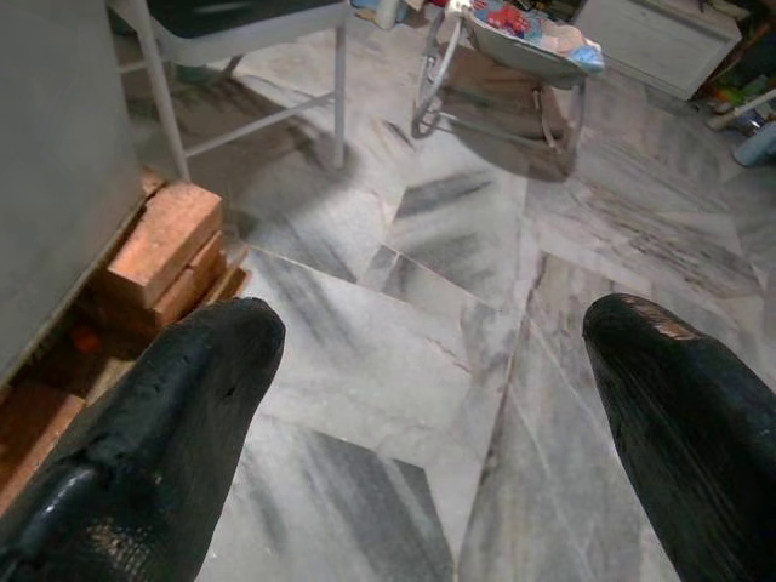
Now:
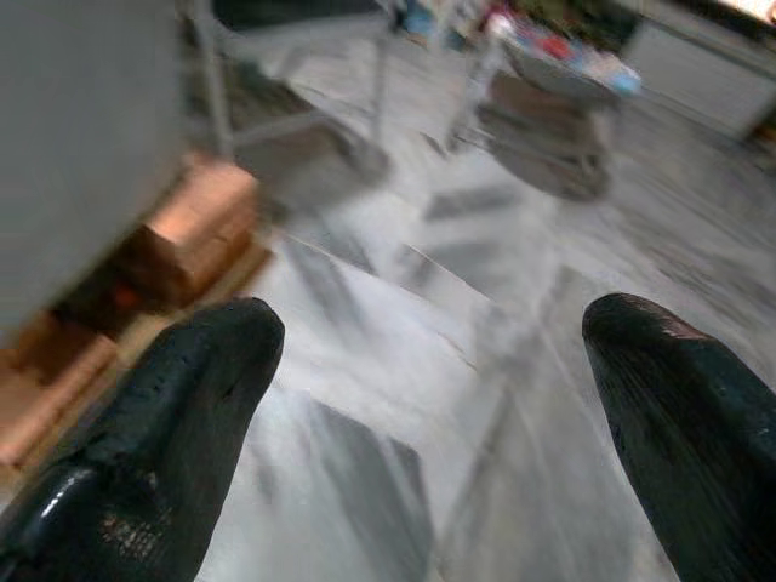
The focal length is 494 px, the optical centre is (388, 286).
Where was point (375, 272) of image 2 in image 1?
[355, 280]
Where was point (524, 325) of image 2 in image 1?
[512, 319]
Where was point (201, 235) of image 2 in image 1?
[168, 268]
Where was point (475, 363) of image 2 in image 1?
[469, 366]
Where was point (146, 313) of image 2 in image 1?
[118, 359]
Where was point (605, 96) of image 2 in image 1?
[570, 71]
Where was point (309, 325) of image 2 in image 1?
[295, 346]
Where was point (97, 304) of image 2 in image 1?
[56, 354]
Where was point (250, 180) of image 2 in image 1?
[213, 198]
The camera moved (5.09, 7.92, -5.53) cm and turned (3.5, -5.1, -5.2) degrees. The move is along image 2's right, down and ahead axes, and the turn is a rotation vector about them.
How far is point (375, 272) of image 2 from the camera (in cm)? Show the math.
In image 1: (355, 280)
Lens distortion: small
With the camera's turn undone = (355, 280) rotated by (-3.5, 5.1, 5.2) degrees = (398, 309)
Shift in y = 309 - 272 = 37 px
Pixels from centre = 309 - 286 = 23 px
Depth = (focal length × move down - pixels from centre × move ahead) / shift = (494 × 7.92 - 23 × (-5.53)) / 37 = (3912.48 - (-127.19)) / 37 = 4039.67 / 37 = 109.2 cm
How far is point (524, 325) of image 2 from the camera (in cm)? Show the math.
In image 1: (512, 319)
Lens distortion: small
With the camera's turn undone = (512, 319) rotated by (-3.5, 5.1, 5.2) degrees = (556, 364)
Shift in y = 364 - 325 = 39 px
Pixels from centre = 364 - 286 = 78 px
Depth = (focal length × move down - pixels from centre × move ahead) / shift = (494 × 7.92 - 78 × (-5.53)) / 39 = (3912.48 - (-431.34)) / 39 = 4343.82 / 39 = 111.4 cm
